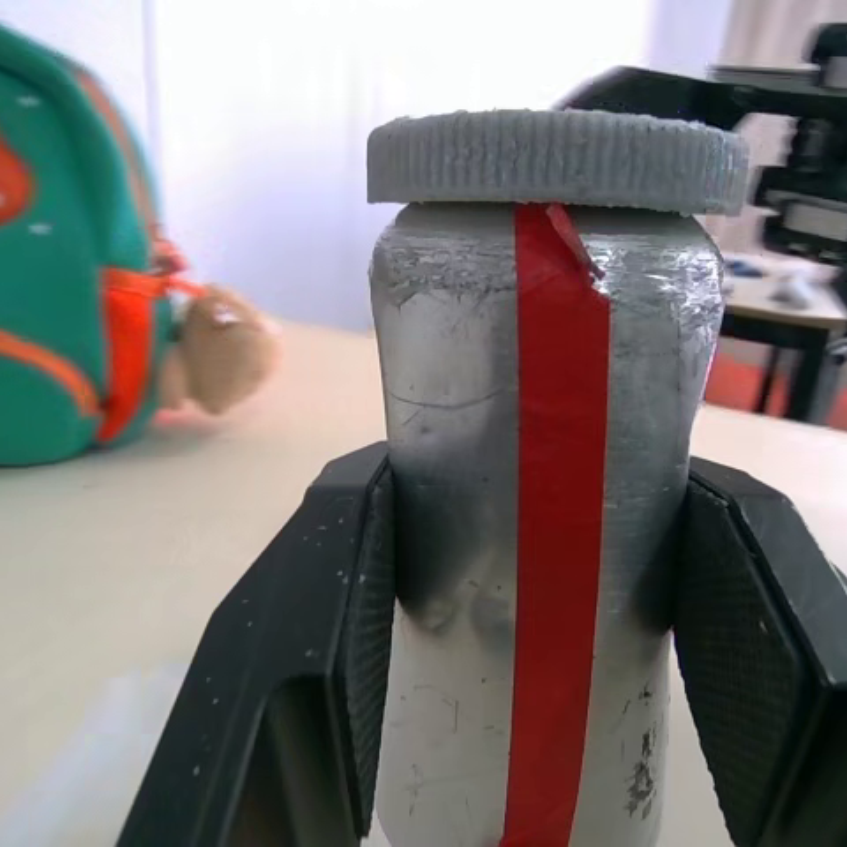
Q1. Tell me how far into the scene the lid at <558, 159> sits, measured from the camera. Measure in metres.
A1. 0.070 metres

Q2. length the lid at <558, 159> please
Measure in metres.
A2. 0.042 metres

